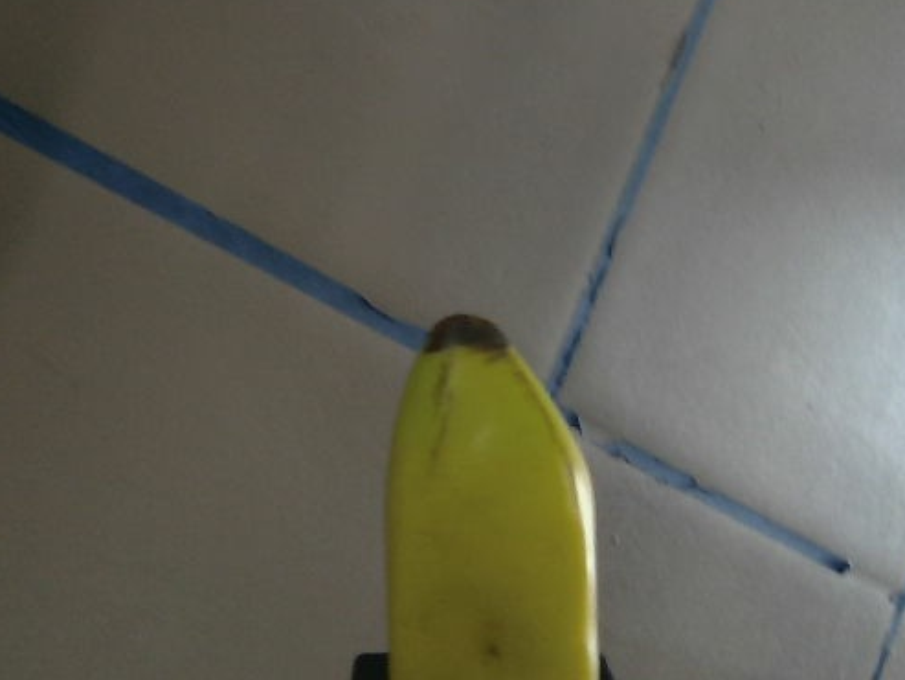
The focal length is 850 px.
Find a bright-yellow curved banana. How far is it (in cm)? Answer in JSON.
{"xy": [491, 557], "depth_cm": 11.9}
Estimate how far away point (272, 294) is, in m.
0.32
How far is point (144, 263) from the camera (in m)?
0.29
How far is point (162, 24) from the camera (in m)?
0.29
